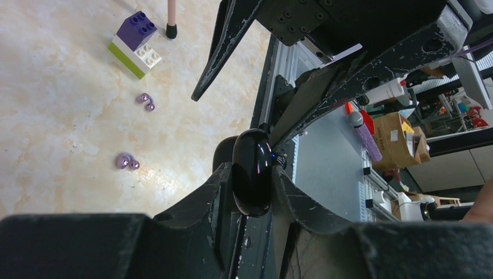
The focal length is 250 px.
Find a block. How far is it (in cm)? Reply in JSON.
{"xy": [138, 29], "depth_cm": 33.9}
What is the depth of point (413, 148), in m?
3.041
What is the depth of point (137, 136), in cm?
37.4
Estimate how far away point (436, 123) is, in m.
4.081
